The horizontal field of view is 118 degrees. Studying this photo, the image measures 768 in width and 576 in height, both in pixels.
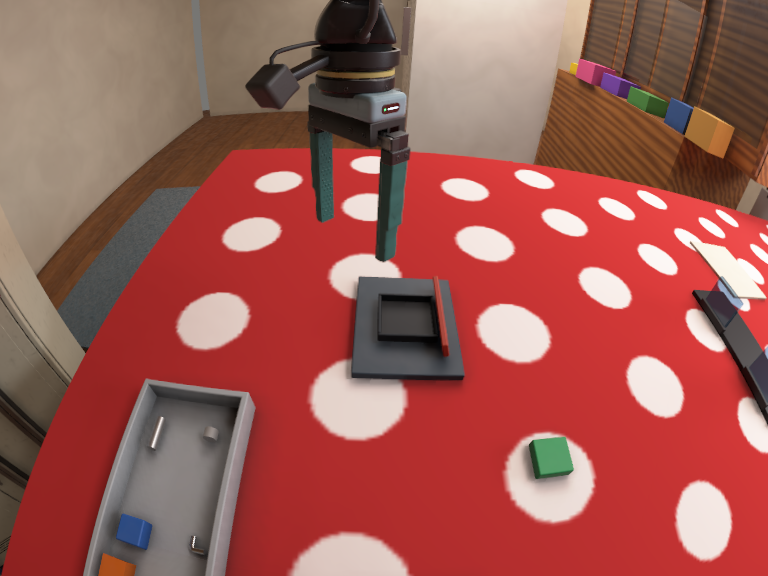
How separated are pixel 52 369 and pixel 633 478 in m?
0.943

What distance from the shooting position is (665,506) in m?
0.304

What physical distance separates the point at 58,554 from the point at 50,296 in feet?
6.730

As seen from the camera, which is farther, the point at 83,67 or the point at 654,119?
the point at 83,67

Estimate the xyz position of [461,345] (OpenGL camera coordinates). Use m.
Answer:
(0.105, -0.078, -0.492)

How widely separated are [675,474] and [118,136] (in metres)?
3.615

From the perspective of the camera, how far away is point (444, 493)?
34.1cm

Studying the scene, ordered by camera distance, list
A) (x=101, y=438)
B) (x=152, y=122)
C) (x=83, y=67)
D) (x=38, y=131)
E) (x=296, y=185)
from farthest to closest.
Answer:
(x=152, y=122), (x=83, y=67), (x=38, y=131), (x=296, y=185), (x=101, y=438)

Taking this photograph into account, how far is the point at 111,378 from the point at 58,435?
4.57 inches

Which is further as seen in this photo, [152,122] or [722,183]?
[152,122]

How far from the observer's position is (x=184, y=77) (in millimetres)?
3224

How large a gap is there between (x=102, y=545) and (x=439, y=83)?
2.792m

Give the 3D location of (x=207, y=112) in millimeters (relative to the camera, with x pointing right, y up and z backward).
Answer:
(-2262, 2249, -4031)

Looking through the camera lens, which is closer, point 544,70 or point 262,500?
point 262,500

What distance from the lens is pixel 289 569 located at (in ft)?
0.892

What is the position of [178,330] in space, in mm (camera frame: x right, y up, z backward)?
(-297, -61, -480)

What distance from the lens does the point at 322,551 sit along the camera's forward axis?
28.9cm

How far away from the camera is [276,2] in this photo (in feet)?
9.917

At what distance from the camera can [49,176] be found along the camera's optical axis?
5.480 ft

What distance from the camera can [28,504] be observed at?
0.808 feet

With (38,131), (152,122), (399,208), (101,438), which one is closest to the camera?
(399,208)

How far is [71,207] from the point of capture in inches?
76.59

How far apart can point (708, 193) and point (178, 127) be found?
14.767 ft
